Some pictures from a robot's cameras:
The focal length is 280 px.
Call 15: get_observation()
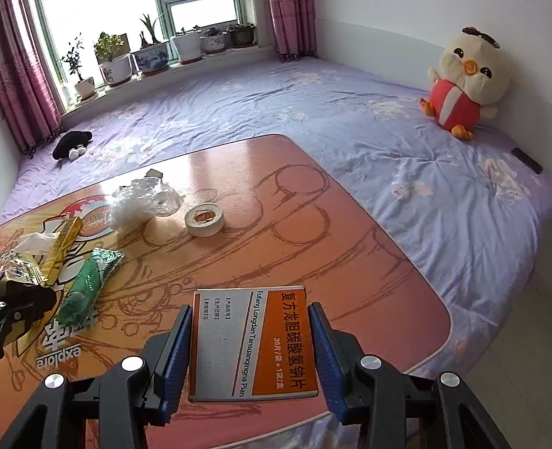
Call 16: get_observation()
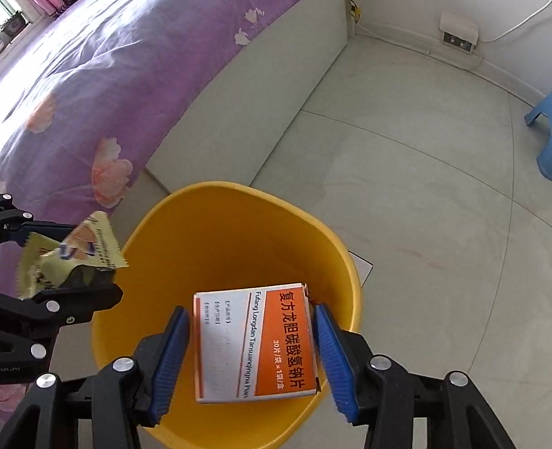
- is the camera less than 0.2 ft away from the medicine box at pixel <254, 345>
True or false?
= False
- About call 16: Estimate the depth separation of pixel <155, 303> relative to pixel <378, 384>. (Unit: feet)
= 0.7
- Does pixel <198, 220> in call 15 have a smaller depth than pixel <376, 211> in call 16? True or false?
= True
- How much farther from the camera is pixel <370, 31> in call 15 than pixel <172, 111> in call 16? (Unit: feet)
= 3.3
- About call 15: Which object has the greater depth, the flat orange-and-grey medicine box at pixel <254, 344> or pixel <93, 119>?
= pixel <93, 119>
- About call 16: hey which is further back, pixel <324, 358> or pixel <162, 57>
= pixel <162, 57>
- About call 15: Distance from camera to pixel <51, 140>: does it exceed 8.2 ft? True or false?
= False
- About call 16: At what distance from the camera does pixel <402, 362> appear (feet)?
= 1.5
